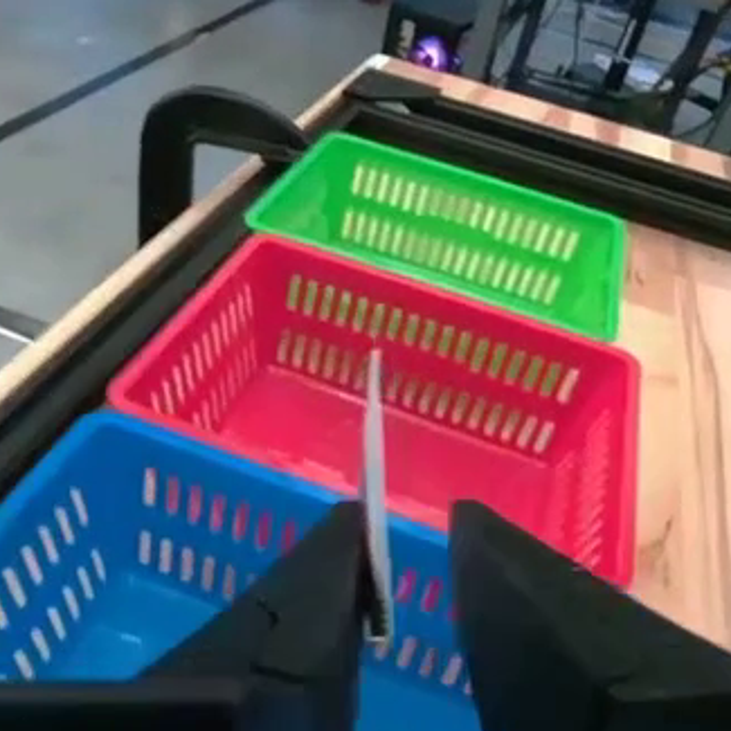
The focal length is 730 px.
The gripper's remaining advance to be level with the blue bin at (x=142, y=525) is 9.5 cm.
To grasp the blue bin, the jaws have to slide left.
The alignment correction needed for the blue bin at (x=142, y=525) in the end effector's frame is 7.0 cm to the left and 5.0 cm down.
